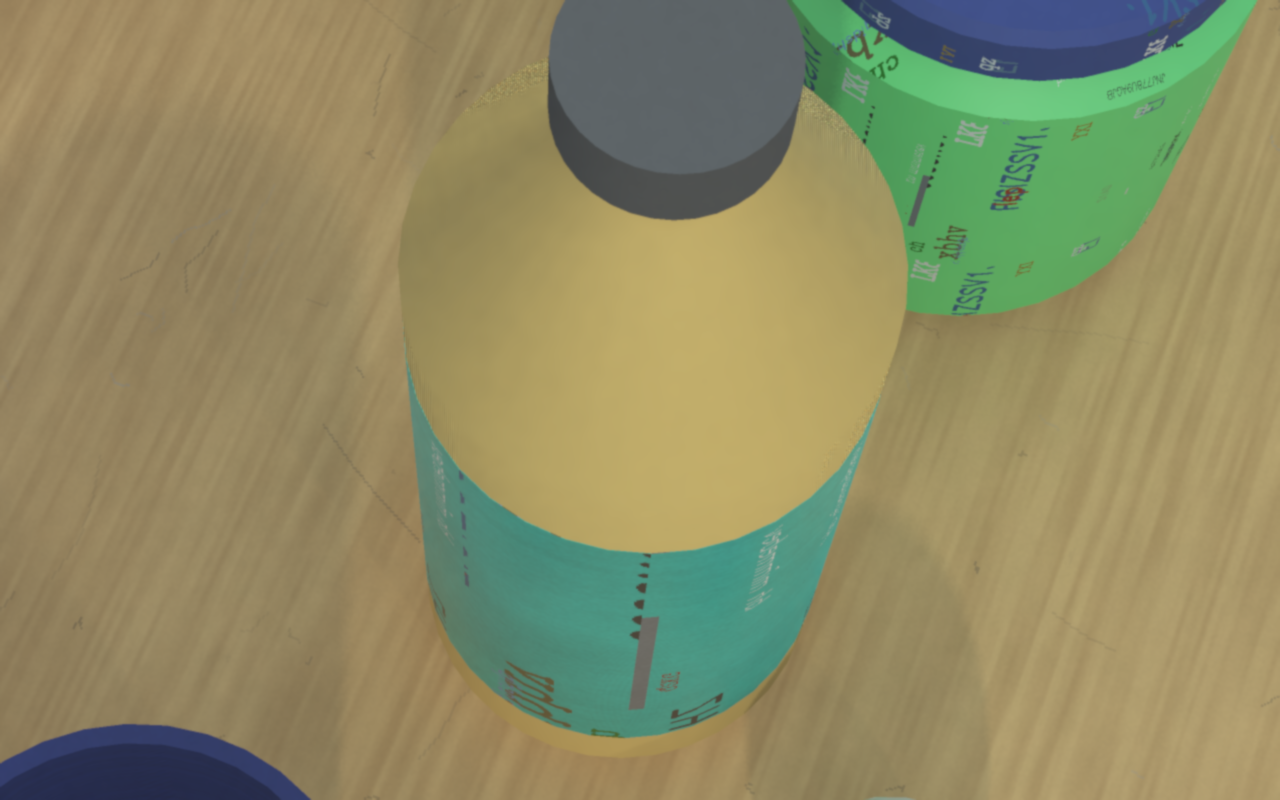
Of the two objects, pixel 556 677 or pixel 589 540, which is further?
pixel 556 677

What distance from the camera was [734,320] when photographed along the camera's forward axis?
36.6cm

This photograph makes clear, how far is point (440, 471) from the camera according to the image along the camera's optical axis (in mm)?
420

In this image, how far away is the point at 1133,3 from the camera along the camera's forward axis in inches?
17.73

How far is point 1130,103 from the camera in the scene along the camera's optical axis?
46.7cm

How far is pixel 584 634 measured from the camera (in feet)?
1.459

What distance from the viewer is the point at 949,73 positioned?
0.463 meters

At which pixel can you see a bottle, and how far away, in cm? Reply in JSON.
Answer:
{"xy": [642, 367], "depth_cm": 36.8}

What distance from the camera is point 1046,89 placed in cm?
46.3

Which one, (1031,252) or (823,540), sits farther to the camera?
(1031,252)

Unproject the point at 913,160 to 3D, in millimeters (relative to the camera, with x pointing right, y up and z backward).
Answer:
(46, 40, -486)

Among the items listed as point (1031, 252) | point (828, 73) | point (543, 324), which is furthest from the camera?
point (1031, 252)

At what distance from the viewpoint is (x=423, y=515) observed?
0.470m

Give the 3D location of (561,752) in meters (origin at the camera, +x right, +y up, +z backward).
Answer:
(-0.014, -0.063, -0.516)

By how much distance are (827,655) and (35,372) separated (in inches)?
6.10

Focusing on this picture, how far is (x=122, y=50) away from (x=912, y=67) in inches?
6.85

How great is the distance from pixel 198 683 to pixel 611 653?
0.100 metres

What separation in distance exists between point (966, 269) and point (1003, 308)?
0.88 inches
